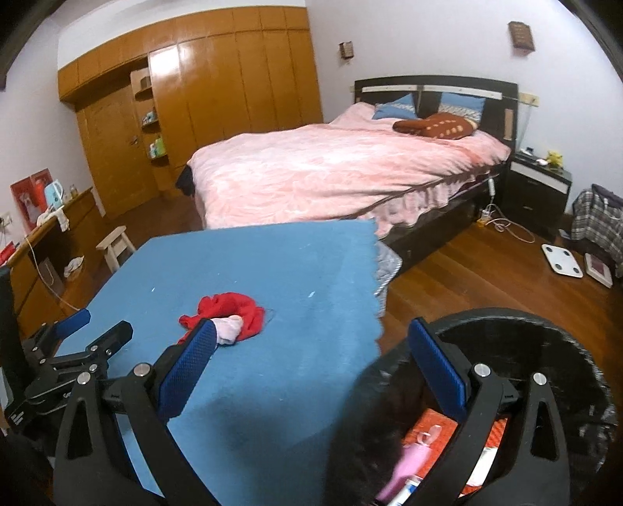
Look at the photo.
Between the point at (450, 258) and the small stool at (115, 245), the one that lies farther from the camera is the small stool at (115, 245).
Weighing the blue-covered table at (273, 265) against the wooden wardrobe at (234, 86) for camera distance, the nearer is the blue-covered table.
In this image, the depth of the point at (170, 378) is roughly 6 cm.
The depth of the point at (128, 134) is 225 cm.
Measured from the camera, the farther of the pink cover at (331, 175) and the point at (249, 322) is the pink cover at (331, 175).
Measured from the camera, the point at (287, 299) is 32 cm away.
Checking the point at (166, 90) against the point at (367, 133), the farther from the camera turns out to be the point at (166, 90).
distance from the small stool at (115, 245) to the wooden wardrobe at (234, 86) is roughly 236 cm
